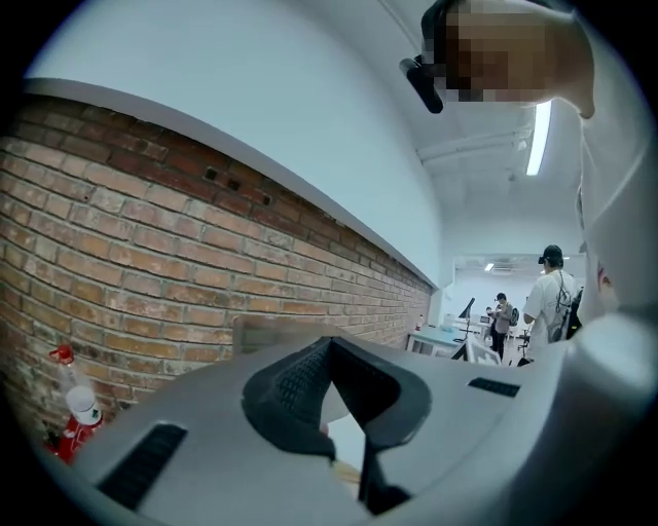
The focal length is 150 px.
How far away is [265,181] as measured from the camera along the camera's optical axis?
0.48m

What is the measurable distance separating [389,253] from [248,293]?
2.898 feet

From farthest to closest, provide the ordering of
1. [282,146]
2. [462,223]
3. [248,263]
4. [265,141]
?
[462,223] → [248,263] → [282,146] → [265,141]

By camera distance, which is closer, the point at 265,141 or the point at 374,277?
the point at 265,141

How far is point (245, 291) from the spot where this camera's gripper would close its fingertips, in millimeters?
436

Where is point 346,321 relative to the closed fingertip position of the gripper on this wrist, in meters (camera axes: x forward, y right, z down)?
(0.693, 0.090, 0.262)

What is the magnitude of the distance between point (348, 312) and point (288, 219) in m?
0.56

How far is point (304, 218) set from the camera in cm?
60.1

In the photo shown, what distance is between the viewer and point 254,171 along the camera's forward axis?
1.471ft

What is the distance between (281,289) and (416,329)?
6.062 ft

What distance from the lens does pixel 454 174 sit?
179.4 cm

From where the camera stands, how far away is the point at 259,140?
32.3 centimetres

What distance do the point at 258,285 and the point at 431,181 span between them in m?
2.68

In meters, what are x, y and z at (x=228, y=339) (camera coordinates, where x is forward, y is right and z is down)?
(0.406, -0.311, 0.240)

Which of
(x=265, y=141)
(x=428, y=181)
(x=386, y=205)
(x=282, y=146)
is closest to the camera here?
(x=265, y=141)

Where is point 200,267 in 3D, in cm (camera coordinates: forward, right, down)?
(36.0, -35.3, 1.4)

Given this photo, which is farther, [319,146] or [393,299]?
[393,299]

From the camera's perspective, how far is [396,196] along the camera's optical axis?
3.007 ft

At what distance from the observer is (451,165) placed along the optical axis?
168.7 centimetres

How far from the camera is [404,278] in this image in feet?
4.60

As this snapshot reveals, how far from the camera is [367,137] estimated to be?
2.250 ft

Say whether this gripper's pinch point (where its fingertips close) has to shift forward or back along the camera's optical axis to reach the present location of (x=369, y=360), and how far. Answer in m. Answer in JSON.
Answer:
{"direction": "back", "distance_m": 0.035}

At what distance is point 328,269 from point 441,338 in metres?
1.74

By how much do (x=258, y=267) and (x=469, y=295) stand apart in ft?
17.23

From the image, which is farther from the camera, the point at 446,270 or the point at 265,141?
the point at 446,270

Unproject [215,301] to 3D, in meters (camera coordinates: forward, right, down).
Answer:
(0.386, -0.328, 0.113)

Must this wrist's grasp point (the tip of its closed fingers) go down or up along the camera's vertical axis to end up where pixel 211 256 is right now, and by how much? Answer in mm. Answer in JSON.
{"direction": "up", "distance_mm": 71}
